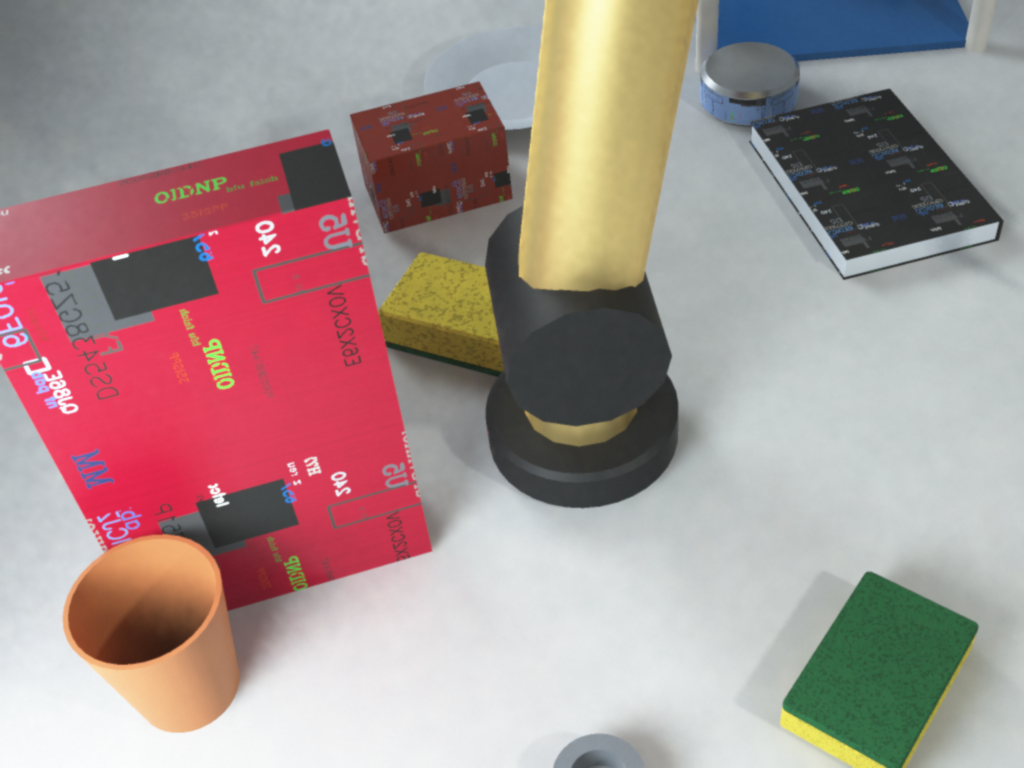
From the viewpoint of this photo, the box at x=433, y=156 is 100.7 cm away.
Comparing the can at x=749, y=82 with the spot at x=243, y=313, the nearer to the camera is the spot at x=243, y=313.
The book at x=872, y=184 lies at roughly 100.2 cm from the camera.
